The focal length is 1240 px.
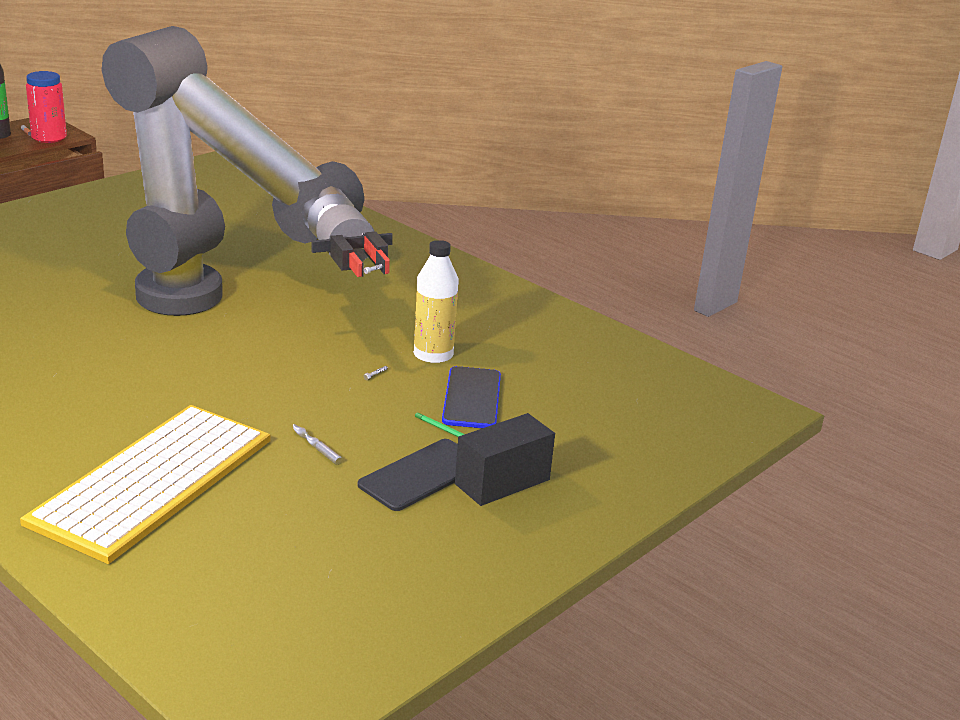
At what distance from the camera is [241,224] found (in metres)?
2.216

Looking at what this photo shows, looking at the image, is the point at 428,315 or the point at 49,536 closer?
the point at 49,536

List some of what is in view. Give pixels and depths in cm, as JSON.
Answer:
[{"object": "pencil", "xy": [438, 424], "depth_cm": 166.7}]

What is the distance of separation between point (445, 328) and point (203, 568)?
0.568 meters

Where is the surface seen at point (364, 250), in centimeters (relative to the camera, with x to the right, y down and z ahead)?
(-17.1, -16.2, 183.8)

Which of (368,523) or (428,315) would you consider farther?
(428,315)

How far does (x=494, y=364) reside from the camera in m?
1.835

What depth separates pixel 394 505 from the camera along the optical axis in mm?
1497

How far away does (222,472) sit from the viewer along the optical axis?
60.17 inches

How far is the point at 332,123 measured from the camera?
14.794ft

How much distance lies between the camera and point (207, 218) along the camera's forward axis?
1.882m

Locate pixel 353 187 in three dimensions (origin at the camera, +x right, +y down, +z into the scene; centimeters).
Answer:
(-20.0, -27.2, 195.8)

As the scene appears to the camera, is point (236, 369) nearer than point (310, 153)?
Yes

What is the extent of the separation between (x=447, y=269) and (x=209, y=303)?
1.311 ft

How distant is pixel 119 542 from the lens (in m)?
1.388

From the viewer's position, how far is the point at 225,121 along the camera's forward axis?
1.816m

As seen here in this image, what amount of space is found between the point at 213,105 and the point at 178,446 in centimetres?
53.7

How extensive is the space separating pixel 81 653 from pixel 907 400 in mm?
2859
